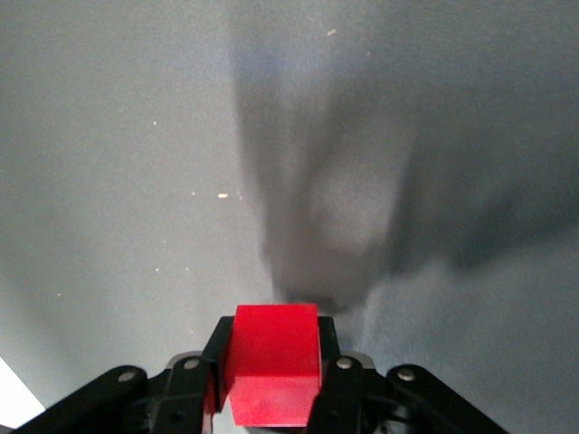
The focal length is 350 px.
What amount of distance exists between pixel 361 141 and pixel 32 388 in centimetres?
44.1

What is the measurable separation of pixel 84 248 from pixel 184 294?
0.212 ft

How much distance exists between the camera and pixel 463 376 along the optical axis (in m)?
0.169

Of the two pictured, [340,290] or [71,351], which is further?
[71,351]

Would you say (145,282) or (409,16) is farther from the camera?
(145,282)

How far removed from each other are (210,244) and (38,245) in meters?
0.126

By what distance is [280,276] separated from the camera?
16.7 centimetres

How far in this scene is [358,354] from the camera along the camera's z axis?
13.4cm

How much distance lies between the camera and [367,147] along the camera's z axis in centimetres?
12.1

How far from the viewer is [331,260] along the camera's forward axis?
0.153m

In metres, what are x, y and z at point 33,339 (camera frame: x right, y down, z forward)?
(-0.220, 0.104, 0.296)

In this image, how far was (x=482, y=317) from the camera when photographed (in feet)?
0.479

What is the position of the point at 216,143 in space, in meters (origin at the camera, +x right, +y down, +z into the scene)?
(-0.029, -0.029, 0.137)

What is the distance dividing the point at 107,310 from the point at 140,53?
17.6cm

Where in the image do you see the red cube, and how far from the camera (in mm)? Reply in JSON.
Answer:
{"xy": [274, 363], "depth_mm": 125}

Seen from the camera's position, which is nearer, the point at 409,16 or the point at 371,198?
the point at 409,16

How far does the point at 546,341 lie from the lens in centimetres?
14.3

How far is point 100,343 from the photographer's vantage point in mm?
262
